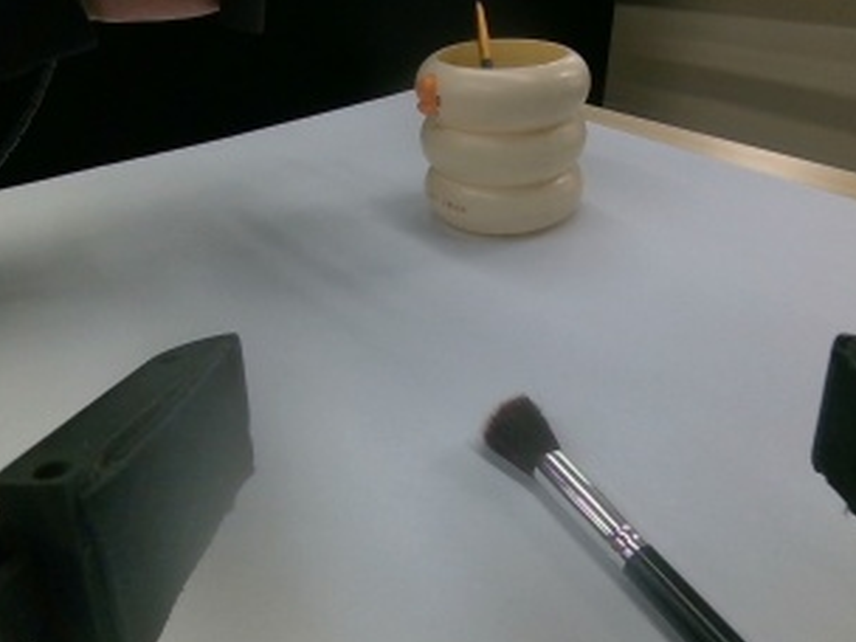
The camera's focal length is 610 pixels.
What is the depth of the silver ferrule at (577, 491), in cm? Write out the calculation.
Actual span ≈ 4.5 cm
Edges: (543, 455), (636, 554)
Span in pixels = √((636 − 543)² + (554 − 455)²) = 136 px
Depth = focal length × actual span ÷ span in pixels = 610 × 4.5 ÷ 136 = 20.2 cm
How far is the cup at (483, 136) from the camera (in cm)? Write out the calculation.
Actual span ≈ 9.7 cm
Edges: (420, 136), (584, 136)
Span in pixels = 584 − 420 = 164 px
Depth = focal length × actual span ÷ span in pixels = 610 × 9.7 ÷ 164 = 36.1 cm
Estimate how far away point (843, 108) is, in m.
1.33
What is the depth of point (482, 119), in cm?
33.2
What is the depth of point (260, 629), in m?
0.18
